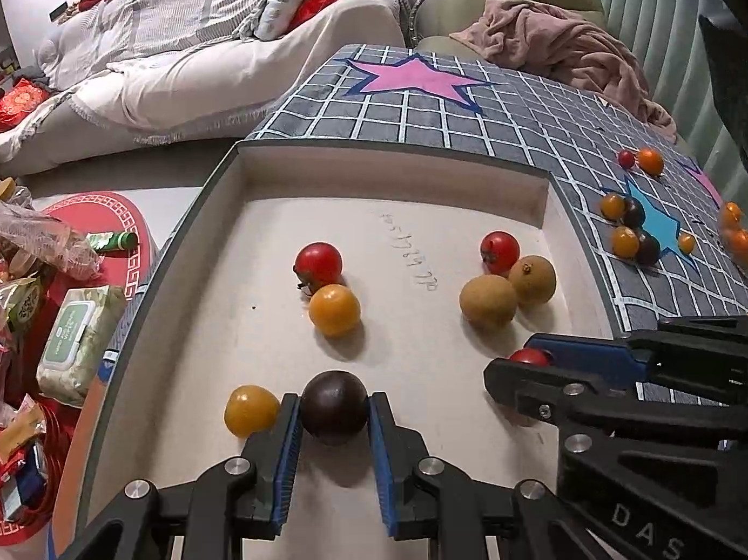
Q1. Which would a tape measure from the camera show a smaller reading for, the yellow tomato near 252,409 or the wipes pack near 78,337?
A1. the yellow tomato

Q2. Keeping the yellow tomato near 252,409 visible while masking the wipes pack near 78,337, from which side of the image should a card slide in: right or left?
A2. left

Q3. Measured horizontally, which is nearer the right border of the photo: the dark purple tomato near 334,408 or the wipes pack near 78,337?
A3. the dark purple tomato

